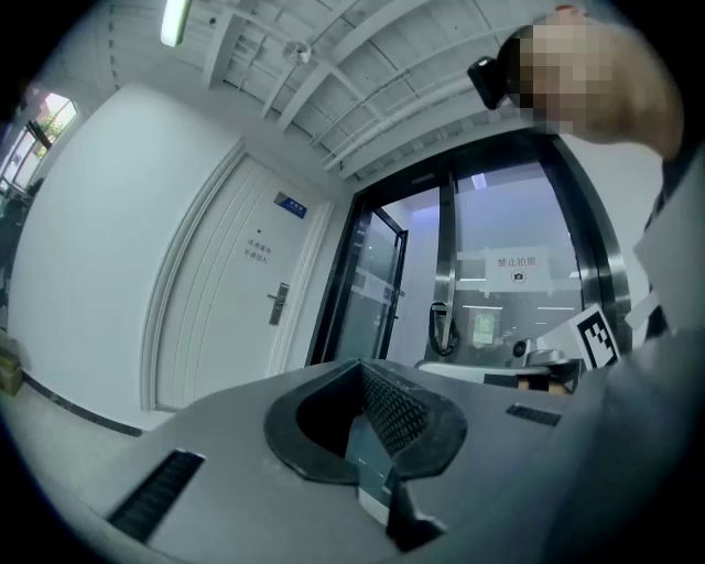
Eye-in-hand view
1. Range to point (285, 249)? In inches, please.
52 in
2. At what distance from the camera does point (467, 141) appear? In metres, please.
1.02 m
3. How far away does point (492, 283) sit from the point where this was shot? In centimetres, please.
70 cm
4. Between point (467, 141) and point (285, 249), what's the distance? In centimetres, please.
183 cm
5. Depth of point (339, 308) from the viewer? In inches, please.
55 in
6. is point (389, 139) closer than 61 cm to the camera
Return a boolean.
false
